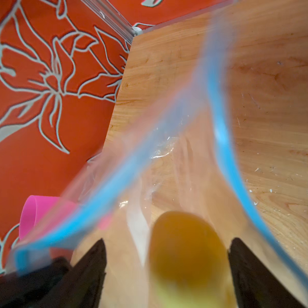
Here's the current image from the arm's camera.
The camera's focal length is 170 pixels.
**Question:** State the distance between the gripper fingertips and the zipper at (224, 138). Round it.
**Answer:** 24cm

